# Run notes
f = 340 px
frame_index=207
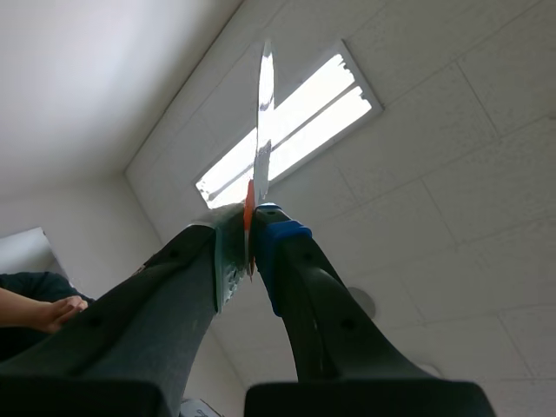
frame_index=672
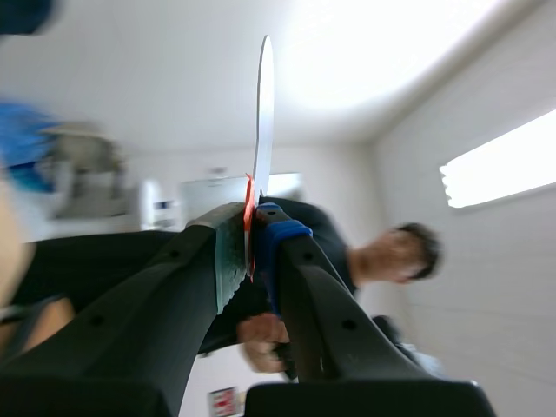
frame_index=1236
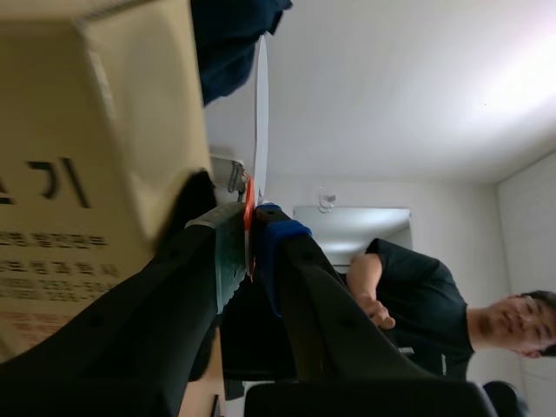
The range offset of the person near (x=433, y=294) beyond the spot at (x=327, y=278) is 0.88 m.
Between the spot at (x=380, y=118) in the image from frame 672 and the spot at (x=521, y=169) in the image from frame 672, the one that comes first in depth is the spot at (x=521, y=169) in the image from frame 672.
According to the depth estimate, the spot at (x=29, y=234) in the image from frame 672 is 1.79 m from the camera.
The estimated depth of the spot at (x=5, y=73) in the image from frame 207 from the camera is 1.17 m.
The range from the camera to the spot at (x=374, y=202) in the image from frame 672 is 2.63 m.
